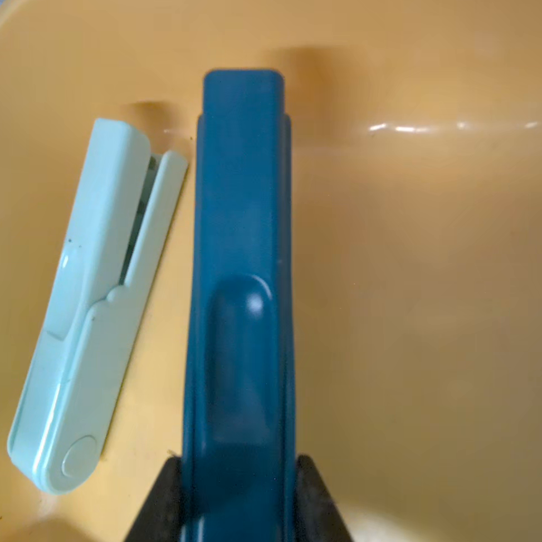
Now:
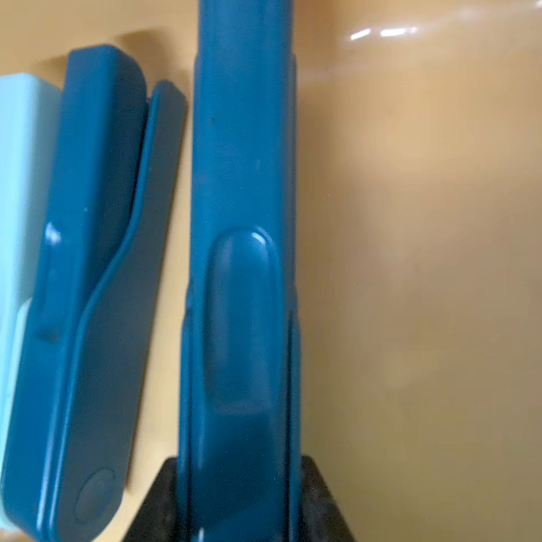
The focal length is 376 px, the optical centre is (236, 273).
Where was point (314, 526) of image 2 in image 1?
on the gripper
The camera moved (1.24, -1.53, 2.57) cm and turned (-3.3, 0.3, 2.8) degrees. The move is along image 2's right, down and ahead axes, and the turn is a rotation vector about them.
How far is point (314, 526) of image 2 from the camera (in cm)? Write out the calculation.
Same point in image 1: it moves with the camera, so can't triangulate
Depth by eye ~ 7.2 cm
